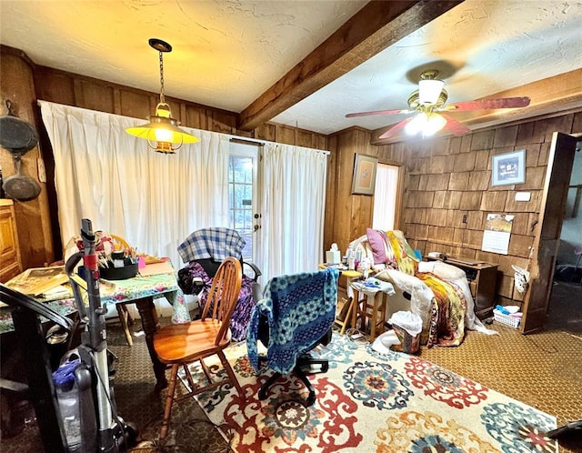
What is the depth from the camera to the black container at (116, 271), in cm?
148.6
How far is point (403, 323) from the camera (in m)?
2.156
